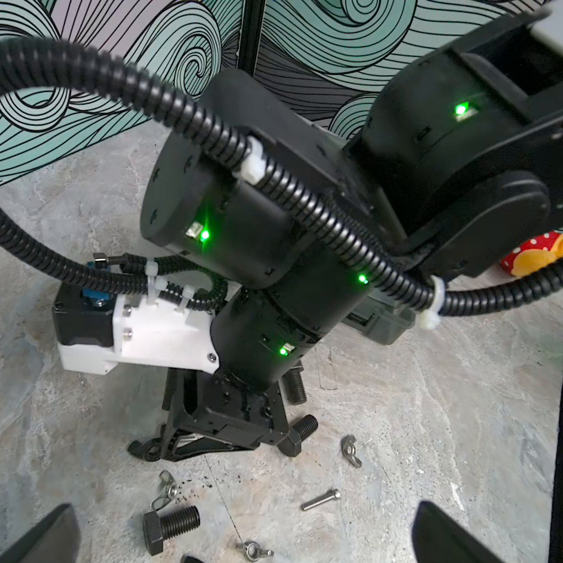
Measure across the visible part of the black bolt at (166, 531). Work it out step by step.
True span ≈ 3.8 cm
Endpoints: (144, 534), (196, 527)
Span in pixels = √((196 − 144)² + (534 − 527)²) = 52 px
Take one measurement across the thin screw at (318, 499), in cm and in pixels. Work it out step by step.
True span ≈ 3.6 cm
Endpoints: (300, 507), (339, 492)
Span in pixels = √((339 − 300)² + (507 − 492)²) = 42 px
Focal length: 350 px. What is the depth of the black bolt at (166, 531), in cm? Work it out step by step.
Depth = focal length × true span / span in pixels = 350 × 3.8 / 52 = 25.6 cm
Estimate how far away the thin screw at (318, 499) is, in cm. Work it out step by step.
Depth = focal length × true span / span in pixels = 350 × 3.6 / 42 = 30.0 cm
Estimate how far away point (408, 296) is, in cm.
12.9
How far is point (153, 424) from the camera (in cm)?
31.5
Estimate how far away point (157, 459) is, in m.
0.296
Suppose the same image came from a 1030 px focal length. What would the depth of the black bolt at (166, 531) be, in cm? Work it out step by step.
Depth = focal length × true span / span in pixels = 1030 × 3.8 / 52 = 75.3 cm
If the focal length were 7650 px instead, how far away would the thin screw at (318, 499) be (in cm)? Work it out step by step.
Depth = focal length × true span / span in pixels = 7650 × 3.6 / 42 = 655.7 cm
